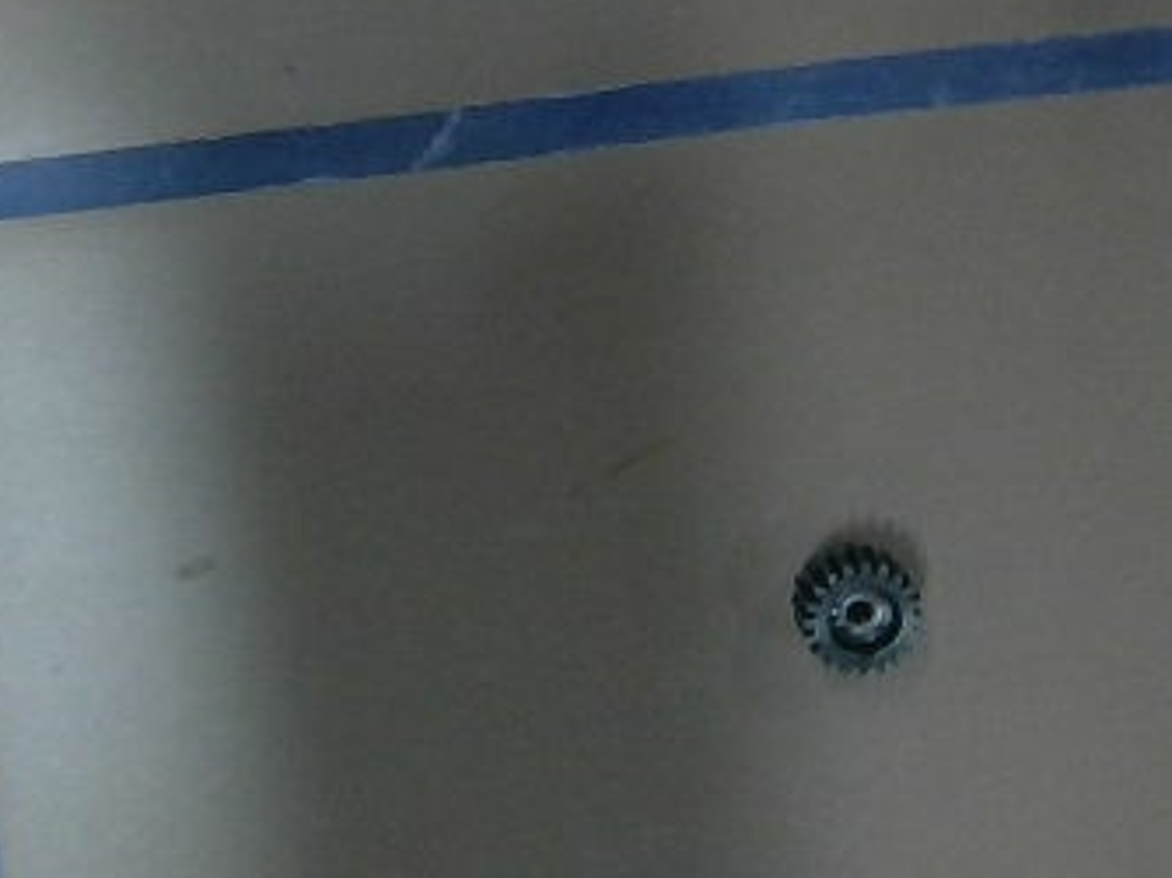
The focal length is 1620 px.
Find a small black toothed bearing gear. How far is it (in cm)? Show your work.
Position in the image: (855, 603)
Opposite edges: (858, 543), (858, 673)
Size in the image = 673 − 543 = 130 px
Actual size ≈ 2.5 cm
Distance = focal length × actual size ÷ size in the image = 1620 × 2.5 ÷ 130 = 31.2 cm
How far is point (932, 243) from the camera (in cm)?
28.7
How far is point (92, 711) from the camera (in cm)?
30.9
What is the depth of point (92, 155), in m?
0.29
